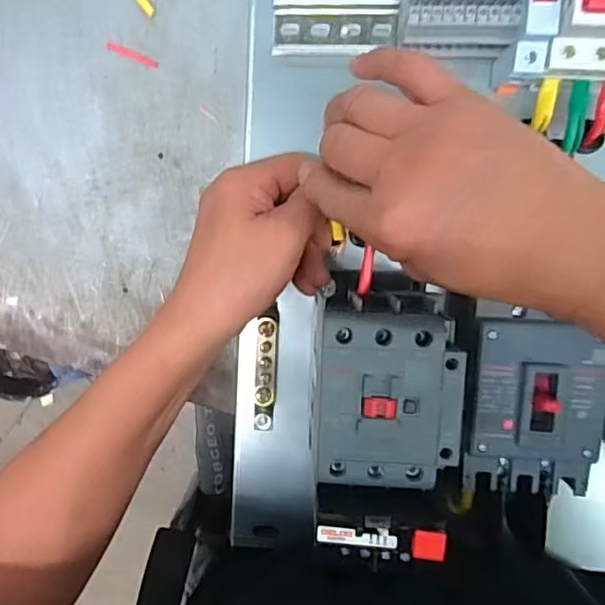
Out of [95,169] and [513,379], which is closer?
[513,379]

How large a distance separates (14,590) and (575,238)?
0.34 m

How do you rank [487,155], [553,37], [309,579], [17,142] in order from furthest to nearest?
[309,579] > [17,142] > [553,37] > [487,155]

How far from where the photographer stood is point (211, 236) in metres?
0.34

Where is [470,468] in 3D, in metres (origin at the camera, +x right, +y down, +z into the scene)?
(0.102, 0.104, 0.379)

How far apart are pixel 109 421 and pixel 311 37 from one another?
28.2cm

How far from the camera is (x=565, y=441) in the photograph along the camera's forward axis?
36.7 cm

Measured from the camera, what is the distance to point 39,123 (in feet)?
1.34

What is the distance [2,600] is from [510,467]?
0.31 metres

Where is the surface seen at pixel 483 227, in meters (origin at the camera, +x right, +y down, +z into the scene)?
(0.076, -0.032, 0.265)

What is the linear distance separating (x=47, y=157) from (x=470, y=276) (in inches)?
12.13

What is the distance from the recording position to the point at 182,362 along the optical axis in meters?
0.33

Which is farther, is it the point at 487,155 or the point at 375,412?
the point at 375,412

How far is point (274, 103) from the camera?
1.330 ft

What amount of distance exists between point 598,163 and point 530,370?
158 mm

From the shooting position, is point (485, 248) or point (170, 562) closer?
point (485, 248)

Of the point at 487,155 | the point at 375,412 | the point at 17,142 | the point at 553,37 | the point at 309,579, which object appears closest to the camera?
the point at 487,155

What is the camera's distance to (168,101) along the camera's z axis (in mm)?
415

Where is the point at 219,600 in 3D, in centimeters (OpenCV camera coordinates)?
(-6.9, 24.2, 47.0)

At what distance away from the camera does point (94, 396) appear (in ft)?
1.09

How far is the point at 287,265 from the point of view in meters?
0.34

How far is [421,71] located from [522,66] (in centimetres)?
11.1

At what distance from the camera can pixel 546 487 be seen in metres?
0.38
